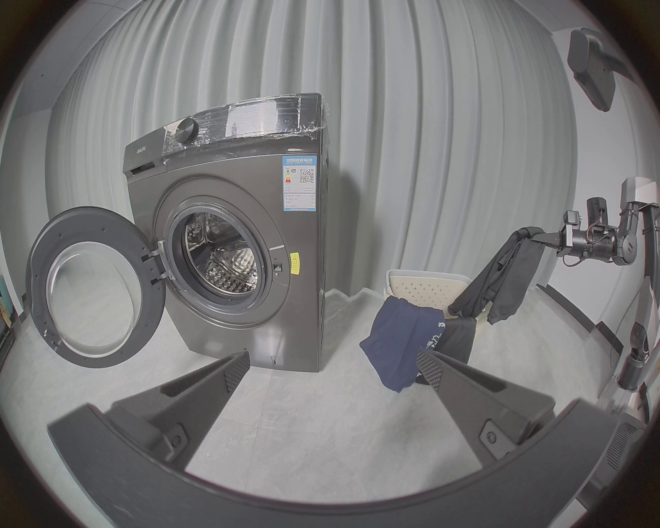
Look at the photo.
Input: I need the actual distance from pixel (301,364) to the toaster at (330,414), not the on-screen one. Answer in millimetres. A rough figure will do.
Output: no toaster in this image
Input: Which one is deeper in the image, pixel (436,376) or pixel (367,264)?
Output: pixel (367,264)
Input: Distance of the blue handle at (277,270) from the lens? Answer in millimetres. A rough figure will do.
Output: not in frame
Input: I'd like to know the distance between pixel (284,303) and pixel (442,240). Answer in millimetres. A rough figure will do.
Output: 979 mm
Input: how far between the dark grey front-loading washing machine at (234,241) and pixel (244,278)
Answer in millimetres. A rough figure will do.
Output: 175 mm
